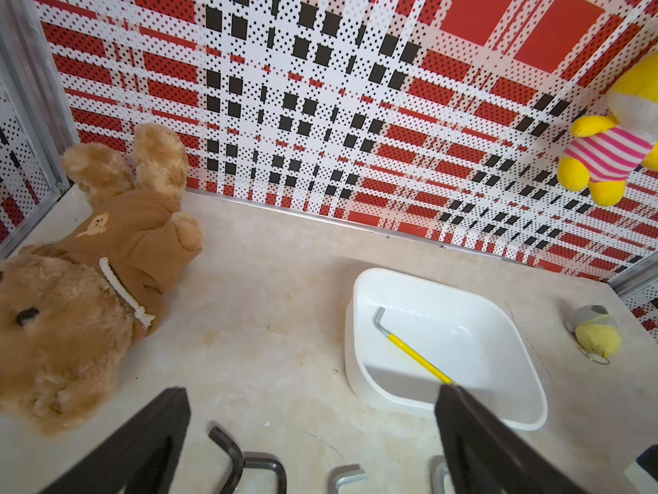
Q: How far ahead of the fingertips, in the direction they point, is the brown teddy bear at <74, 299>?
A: The brown teddy bear at <74, 299> is 0.12 meters ahead.
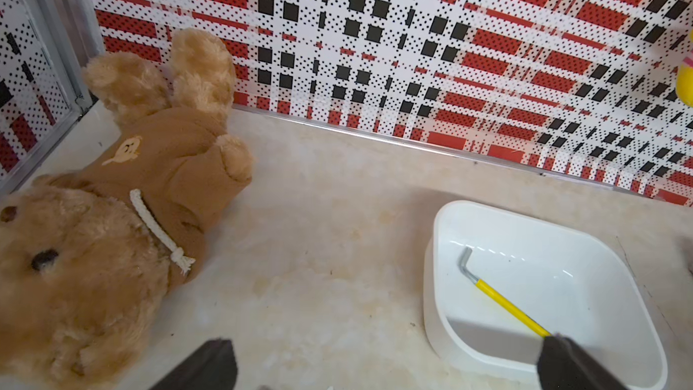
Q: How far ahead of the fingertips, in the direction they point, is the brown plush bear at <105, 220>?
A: The brown plush bear at <105, 220> is 0.14 meters ahead.
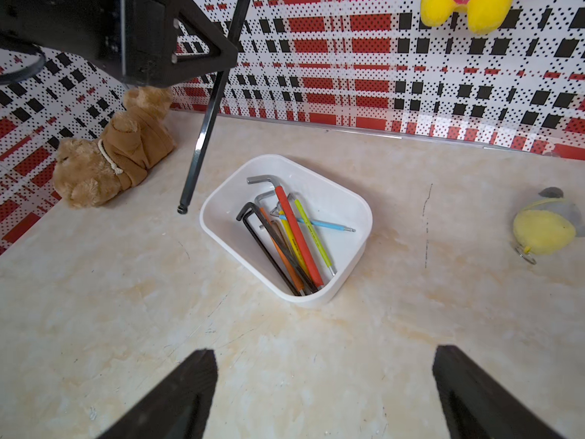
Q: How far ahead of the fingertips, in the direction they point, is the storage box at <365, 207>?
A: The storage box at <365, 207> is 0.27 meters ahead.
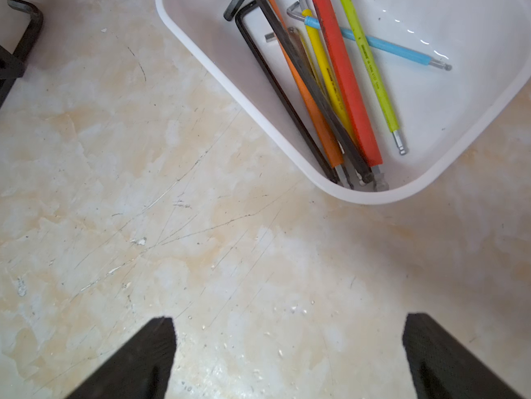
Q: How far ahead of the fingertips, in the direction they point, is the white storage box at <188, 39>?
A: The white storage box at <188, 39> is 0.16 meters ahead.
